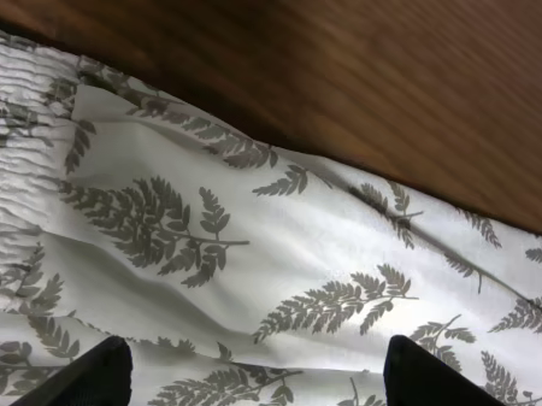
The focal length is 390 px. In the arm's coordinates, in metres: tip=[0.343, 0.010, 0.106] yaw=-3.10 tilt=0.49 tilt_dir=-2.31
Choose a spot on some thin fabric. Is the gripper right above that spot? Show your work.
Thin fabric: at (81, 215)
Where the gripper would land: (173, 262)
Gap right in the picture ≈ -0.041 m
Gap up in the picture ≈ 0.024 m
Picture right, in the arm's axes = (cos(yaw), sin(yaw)) = (cos(-3.10), sin(-3.10)) = (-0.999, -0.042)
Picture up, in the arm's axes = (-sin(yaw), cos(yaw)) = (0.042, -0.999)
Move = gap right · picture right + gap up · picture up = -0.041 · (-0.999, -0.042) + 0.024 · (0.042, -0.999) = (0.042, -0.022) m
Goal = tip + move = (0.343, 0.010) + (0.042, -0.022) = (0.385, -0.012) m
Length of the move = √(0.042² + (-0.022)²) = 0.047 m
Lined up (within 0.02 m)? 0.047 ≥ 0.02, so no
